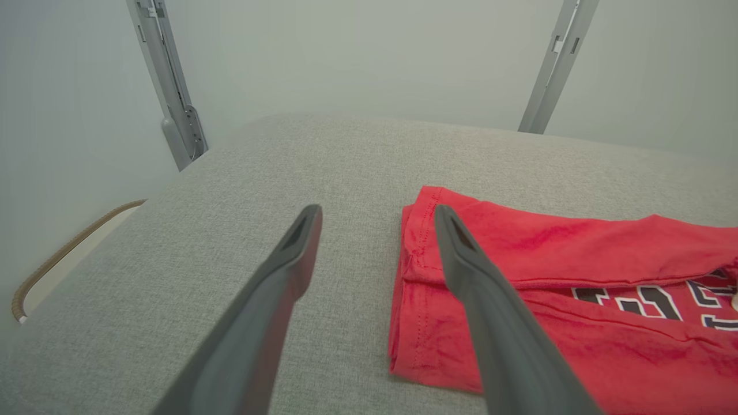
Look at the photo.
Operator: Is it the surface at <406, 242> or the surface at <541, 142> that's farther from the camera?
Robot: The surface at <541, 142>
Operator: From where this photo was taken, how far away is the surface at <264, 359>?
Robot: ~2.5 inches
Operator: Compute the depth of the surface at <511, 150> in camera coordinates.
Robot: ~15.6 inches
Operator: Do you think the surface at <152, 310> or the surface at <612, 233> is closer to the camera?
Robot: The surface at <152, 310>
